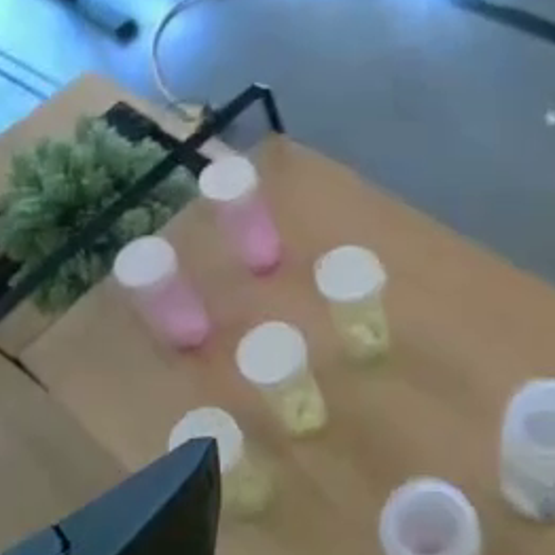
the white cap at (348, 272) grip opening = 2.6 cm
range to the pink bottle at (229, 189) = 31.0 cm
